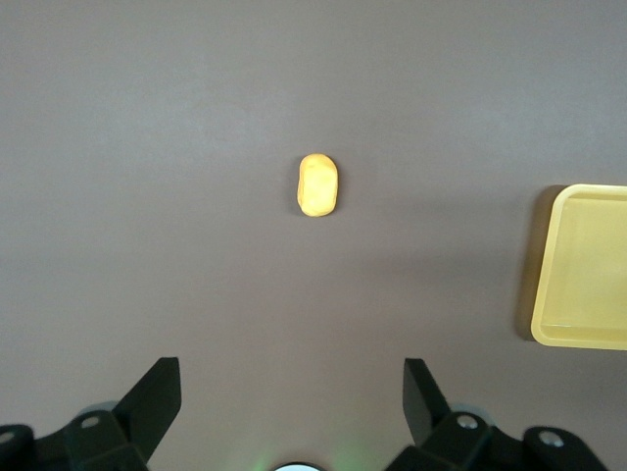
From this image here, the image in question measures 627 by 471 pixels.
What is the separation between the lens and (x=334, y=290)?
633mm

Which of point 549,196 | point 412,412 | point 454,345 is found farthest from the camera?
point 454,345

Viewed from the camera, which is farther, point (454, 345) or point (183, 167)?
point (454, 345)

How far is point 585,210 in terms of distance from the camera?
0.59 m

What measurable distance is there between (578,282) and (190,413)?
709 mm

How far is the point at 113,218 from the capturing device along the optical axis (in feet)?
2.04

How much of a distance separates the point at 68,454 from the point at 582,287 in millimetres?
724

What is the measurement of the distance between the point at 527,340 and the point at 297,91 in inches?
21.89

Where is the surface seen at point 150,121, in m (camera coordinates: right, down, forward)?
(-0.259, -0.184, 0.588)

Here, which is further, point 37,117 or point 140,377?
point 140,377

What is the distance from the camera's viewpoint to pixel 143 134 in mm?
593

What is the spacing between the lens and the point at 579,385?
652 millimetres

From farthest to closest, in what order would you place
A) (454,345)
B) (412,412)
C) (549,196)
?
(454,345) > (549,196) > (412,412)

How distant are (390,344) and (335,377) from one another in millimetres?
112

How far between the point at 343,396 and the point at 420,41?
0.59m

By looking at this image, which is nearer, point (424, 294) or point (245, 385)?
point (424, 294)

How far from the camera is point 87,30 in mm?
564

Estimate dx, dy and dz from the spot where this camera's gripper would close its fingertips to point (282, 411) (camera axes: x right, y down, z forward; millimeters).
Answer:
(-51, 248, 519)

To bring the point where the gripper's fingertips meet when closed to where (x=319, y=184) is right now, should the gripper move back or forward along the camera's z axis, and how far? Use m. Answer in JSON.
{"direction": "forward", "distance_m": 0.381}

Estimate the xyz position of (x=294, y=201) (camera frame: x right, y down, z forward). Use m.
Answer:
(-0.035, -0.060, 0.607)

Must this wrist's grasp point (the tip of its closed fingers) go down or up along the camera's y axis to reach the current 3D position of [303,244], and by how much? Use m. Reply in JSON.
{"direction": "up", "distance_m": 0.054}

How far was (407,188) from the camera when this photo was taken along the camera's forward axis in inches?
23.47

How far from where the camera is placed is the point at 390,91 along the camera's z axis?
0.57 metres

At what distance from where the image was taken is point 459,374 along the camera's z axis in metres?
0.66

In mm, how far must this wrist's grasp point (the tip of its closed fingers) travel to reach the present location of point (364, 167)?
470

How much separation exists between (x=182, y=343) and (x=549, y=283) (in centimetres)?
62.8

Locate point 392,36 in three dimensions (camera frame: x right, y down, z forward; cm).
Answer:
(11.1, -29.6, 55.1)
